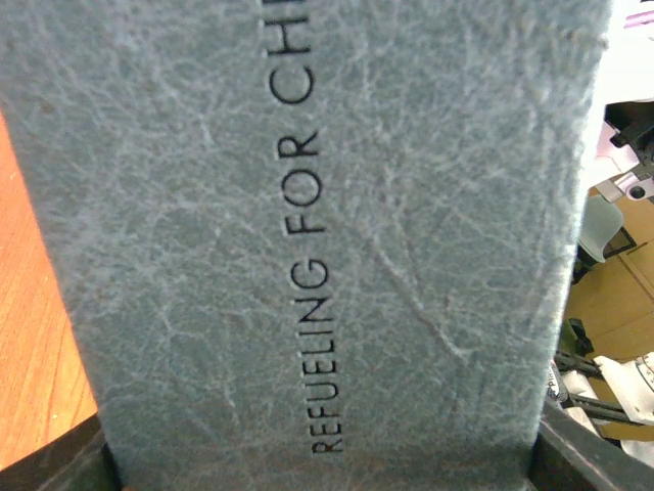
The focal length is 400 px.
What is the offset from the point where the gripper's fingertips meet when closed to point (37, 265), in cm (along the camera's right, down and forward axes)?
(-22.5, -2.0, 21.4)

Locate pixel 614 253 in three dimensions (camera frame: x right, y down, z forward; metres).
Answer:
(1.228, 0.027, 1.668)

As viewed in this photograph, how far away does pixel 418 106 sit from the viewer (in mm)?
44

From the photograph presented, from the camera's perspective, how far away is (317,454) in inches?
2.52

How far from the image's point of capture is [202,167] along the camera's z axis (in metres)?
0.05

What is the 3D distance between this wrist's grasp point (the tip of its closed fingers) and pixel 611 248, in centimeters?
201.3

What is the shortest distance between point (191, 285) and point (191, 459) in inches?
1.00

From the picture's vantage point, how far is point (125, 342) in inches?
2.15

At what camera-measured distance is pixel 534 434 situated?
2.50 inches

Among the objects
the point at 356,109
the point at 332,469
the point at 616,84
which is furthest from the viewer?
the point at 616,84

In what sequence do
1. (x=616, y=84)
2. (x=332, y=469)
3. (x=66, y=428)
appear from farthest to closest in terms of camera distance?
(x=616, y=84) → (x=66, y=428) → (x=332, y=469)

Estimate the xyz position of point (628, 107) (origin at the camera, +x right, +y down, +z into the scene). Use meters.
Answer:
(0.276, -0.125, 0.357)

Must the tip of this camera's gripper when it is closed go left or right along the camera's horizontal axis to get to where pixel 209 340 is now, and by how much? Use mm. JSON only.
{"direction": "left", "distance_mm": 17}

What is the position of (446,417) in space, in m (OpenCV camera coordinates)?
(0.020, 0.028, 0.065)

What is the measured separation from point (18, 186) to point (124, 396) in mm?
370

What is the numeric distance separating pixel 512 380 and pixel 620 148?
39.7cm

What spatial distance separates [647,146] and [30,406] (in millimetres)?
528

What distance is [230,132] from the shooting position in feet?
0.15

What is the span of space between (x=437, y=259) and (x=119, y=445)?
0.06 metres

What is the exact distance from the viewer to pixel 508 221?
4.9 centimetres

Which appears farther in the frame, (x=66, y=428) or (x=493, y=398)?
(x=66, y=428)

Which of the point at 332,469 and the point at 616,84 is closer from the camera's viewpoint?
the point at 332,469

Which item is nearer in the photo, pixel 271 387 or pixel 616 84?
pixel 271 387

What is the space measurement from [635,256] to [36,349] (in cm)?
206.0

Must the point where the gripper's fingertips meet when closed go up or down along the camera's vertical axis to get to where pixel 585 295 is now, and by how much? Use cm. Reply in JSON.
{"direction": "down", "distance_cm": 16.8}

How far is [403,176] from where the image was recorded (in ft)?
0.15

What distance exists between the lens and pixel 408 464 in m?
0.07
